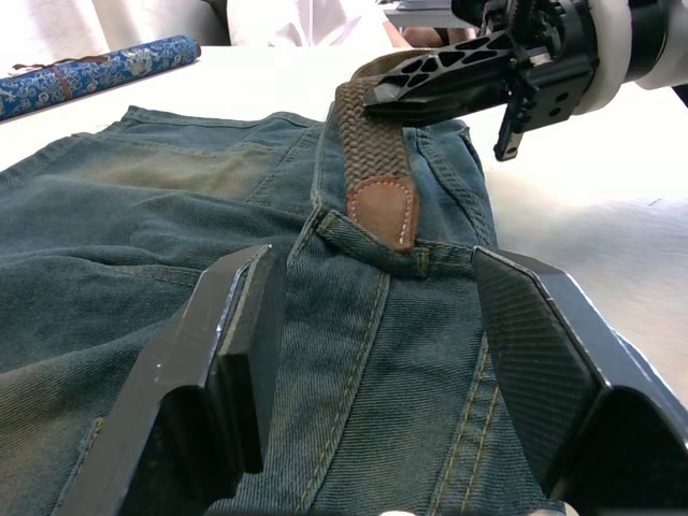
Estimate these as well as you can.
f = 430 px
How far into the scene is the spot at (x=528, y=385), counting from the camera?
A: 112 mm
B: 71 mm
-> B
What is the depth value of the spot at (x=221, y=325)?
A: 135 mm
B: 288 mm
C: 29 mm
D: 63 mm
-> D
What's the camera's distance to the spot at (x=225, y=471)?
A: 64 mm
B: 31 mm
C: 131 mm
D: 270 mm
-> A
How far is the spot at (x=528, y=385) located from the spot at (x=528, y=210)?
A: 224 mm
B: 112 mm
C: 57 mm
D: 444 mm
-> A
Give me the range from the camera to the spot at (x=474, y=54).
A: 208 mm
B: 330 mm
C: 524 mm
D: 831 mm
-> A
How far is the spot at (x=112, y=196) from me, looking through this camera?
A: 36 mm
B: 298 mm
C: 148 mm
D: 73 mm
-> B
